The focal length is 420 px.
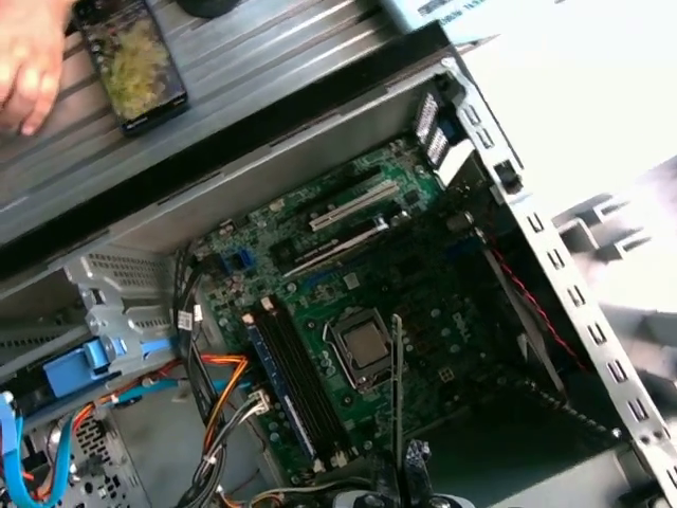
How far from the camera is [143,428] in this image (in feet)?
1.157

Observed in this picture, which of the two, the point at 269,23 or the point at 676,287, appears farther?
the point at 676,287

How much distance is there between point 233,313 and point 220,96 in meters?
0.172

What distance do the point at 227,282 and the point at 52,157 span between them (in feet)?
0.573

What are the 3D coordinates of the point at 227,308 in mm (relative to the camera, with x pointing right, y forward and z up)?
(-87, 336, -39)

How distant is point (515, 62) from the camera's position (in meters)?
0.347

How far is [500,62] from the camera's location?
13.67 inches

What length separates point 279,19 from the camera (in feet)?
1.099

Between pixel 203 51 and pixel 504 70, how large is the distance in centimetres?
24.8

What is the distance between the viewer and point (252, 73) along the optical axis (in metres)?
0.329

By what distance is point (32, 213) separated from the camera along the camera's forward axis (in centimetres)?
32.9

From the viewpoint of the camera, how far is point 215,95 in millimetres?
329

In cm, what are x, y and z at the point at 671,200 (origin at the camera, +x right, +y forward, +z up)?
(29.0, 36.0, 5.1)

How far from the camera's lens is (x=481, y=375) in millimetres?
334

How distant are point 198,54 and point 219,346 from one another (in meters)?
0.236

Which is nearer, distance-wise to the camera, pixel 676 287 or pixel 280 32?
pixel 280 32
